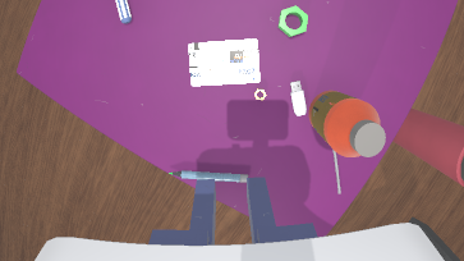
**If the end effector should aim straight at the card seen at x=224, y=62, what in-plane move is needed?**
0.2 cm to the left; 1.1 cm up

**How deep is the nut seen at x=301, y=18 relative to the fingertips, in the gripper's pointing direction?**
about 23.0 cm

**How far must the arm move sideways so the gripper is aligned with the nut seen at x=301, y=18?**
8.9 cm to the right

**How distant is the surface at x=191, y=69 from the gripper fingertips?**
about 24.5 cm

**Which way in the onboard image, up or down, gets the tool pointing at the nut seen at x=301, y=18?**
up

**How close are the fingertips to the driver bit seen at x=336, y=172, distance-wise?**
about 27.6 cm

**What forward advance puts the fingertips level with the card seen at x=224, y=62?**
about 23.8 cm

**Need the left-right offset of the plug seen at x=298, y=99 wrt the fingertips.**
8.7 cm to the right

